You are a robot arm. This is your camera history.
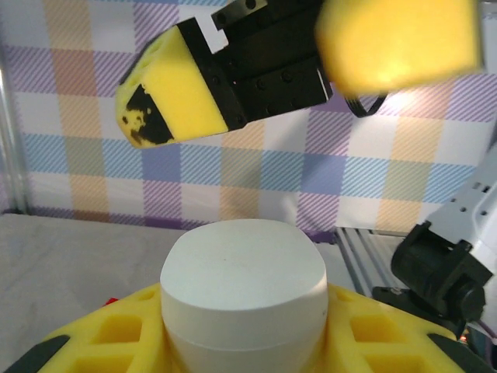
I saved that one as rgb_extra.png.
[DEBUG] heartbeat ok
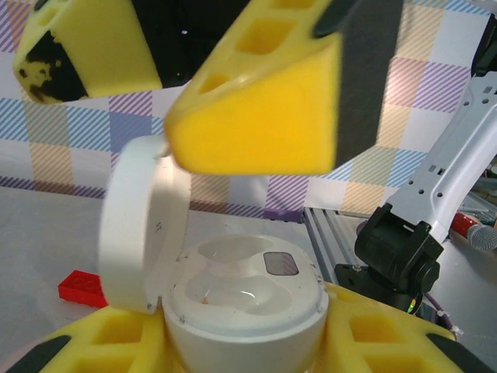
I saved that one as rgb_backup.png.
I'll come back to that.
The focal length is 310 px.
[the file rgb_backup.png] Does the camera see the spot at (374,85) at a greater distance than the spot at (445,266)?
No.
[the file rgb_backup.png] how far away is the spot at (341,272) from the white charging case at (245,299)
Around 453 mm.
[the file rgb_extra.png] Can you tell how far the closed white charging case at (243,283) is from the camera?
I'd say 62 mm.
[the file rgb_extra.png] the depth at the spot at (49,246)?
Maybe 543 mm.
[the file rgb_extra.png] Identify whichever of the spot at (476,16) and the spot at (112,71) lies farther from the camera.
The spot at (112,71) is the more distant one.
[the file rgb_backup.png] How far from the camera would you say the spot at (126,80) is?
Estimated at 138 mm.
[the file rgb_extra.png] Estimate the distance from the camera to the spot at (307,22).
136 mm.
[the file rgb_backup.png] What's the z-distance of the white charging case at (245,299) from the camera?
Its depth is about 66 mm.
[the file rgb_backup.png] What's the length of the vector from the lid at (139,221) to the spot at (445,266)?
Best guess: 641 mm.
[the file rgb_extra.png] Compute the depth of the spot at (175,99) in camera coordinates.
It's about 136 mm away.
